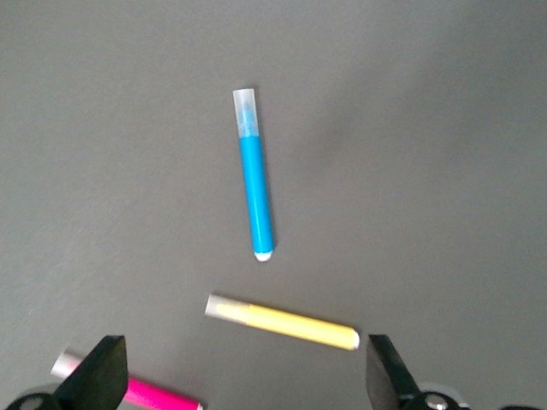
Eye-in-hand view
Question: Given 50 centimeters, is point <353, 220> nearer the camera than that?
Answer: Yes.

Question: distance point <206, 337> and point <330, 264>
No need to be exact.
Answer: 12 centimeters.

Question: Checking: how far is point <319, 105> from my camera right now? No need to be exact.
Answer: 31 centimeters.

